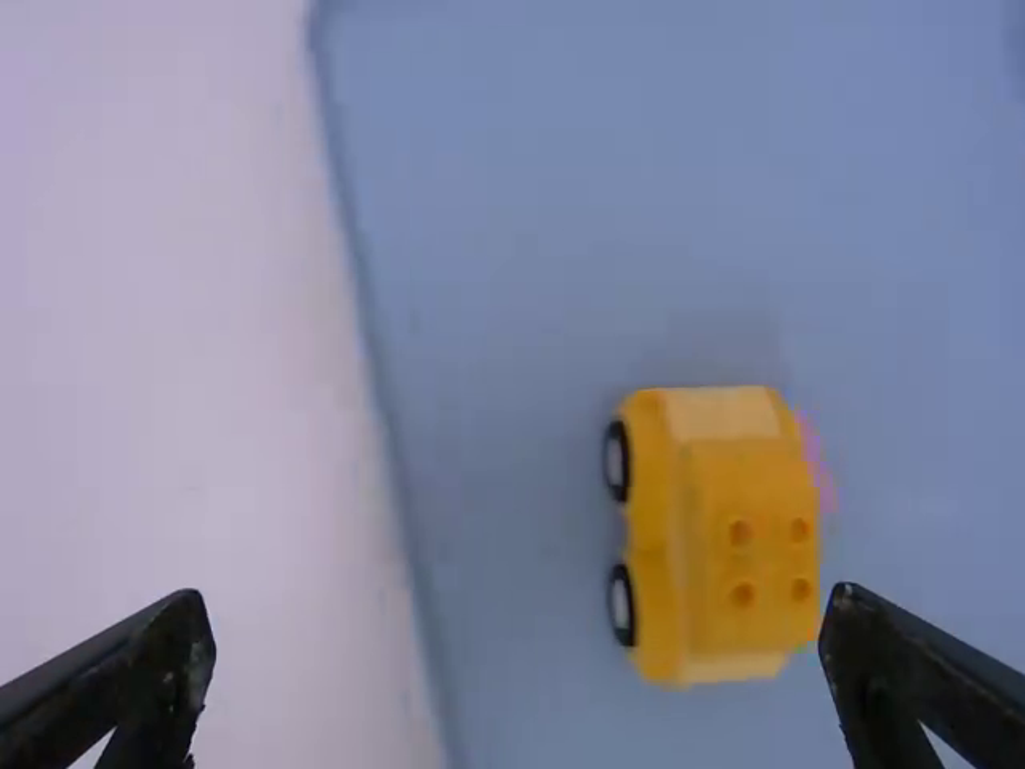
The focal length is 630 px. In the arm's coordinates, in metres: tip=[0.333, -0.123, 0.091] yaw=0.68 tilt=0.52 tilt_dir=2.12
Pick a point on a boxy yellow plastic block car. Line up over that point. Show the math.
Boxy yellow plastic block car: at (713, 588)
Spot straight below the gripper: (494, 513)
Offset right in the picture ≈ 0.059 m
Offset up in the picture ≈ -0.016 m
Picture right, in the arm's axes = (cos(yaw), sin(yaw)) = (cos(0.68), sin(0.68)) = (0.778, 0.629)
Picture up, in the arm's axes = (-sin(yaw), cos(yaw)) = (-0.629, 0.778)
Move = offset right × picture right + offset up × picture up = 0.059 × (0.778, 0.629) + (-0.016) × (-0.629, 0.778) = (0.056, 0.025) m
Target = tip + move = (0.333, -0.123) + (0.056, 0.025) = (0.389, -0.098) m
Distance to move = √(0.056² + 0.025²) = 0.061 m
Already lined up (within 0.02 m)? 0.061 ≥ 0.02, so no
